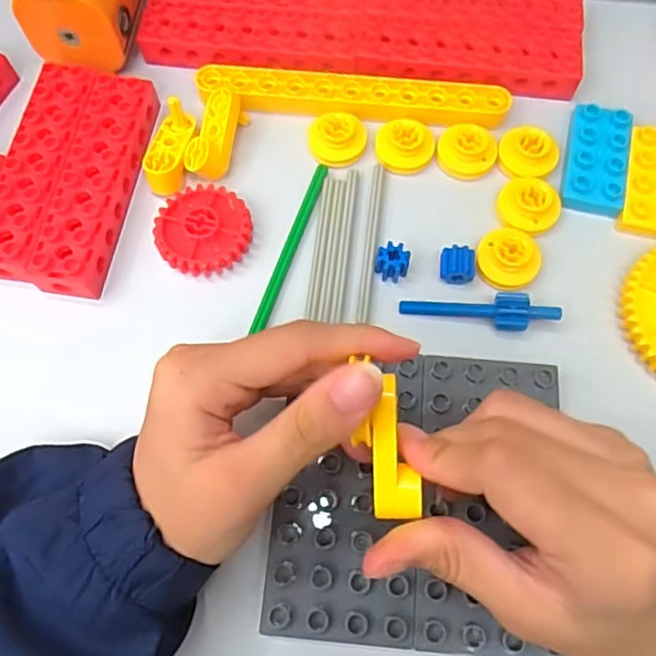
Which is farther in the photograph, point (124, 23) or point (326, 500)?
point (124, 23)

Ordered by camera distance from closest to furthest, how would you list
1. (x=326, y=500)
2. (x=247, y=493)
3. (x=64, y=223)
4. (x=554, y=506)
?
(x=554, y=506) → (x=247, y=493) → (x=326, y=500) → (x=64, y=223)

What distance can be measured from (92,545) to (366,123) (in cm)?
25.3

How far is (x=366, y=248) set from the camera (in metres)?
0.321

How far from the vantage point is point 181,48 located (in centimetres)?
35.5

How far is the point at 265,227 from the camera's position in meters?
0.325

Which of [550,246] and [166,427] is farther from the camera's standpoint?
[550,246]

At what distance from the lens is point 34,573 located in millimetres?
213

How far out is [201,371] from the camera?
205 millimetres

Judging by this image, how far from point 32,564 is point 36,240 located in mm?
161

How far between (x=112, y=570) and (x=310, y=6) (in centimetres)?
31.4

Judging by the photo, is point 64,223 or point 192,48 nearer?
point 64,223

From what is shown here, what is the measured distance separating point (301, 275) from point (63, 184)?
13.1 centimetres

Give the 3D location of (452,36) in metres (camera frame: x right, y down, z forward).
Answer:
(0.071, -0.167, 0.347)

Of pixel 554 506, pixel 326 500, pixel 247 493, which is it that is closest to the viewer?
pixel 554 506

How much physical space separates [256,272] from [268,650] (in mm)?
177

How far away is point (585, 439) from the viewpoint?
202mm

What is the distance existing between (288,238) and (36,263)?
125 millimetres

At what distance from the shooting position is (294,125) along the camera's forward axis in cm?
35.2

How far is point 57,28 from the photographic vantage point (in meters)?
0.334

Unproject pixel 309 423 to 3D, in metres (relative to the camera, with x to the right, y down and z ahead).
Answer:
(-0.006, 0.031, 0.195)

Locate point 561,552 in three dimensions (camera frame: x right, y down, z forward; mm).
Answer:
(67, 65, 175)

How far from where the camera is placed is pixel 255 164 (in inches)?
13.49
